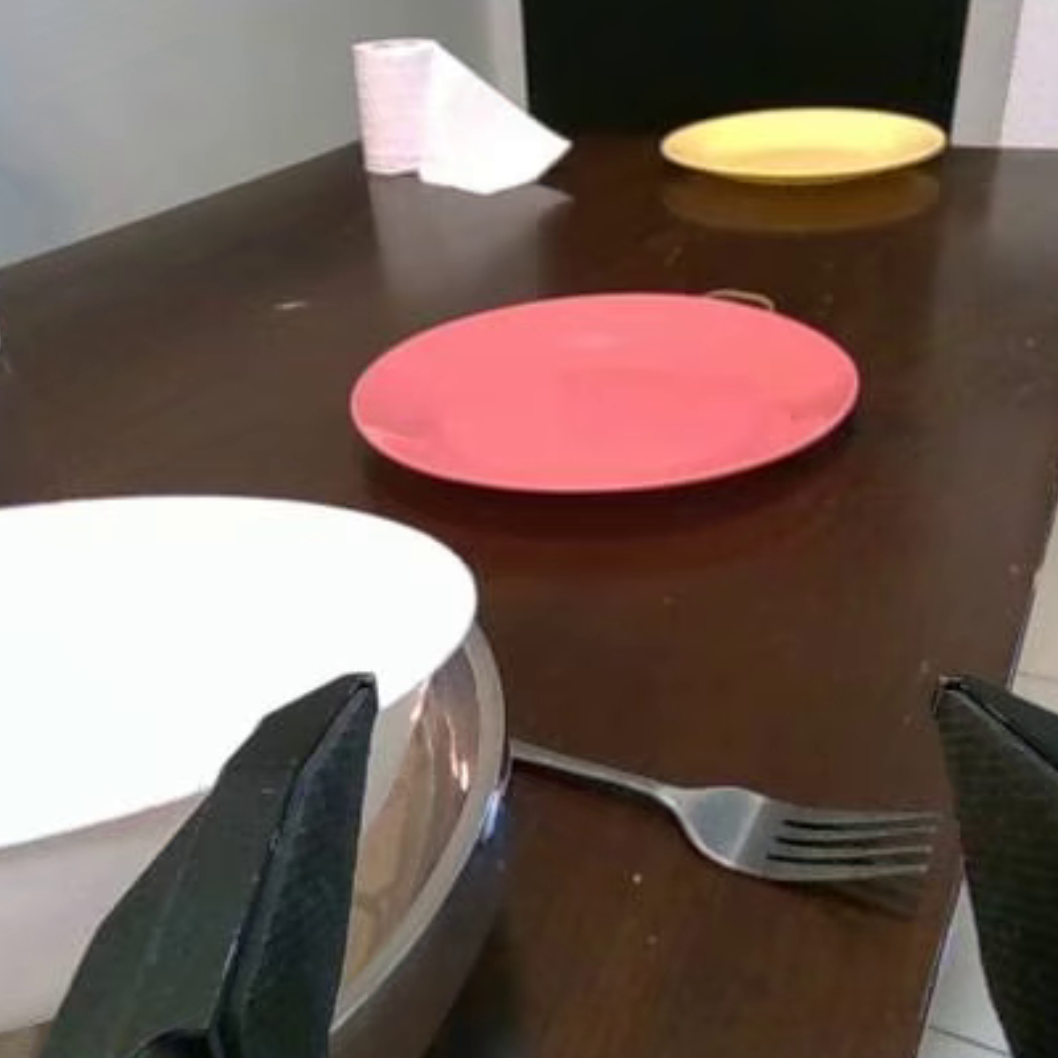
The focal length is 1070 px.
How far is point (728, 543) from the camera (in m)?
0.346
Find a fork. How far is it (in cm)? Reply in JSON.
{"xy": [749, 815], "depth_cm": 24.2}
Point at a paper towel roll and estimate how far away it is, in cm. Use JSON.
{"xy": [445, 112], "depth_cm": 82.7}
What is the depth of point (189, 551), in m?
0.222
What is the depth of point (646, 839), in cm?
23.8
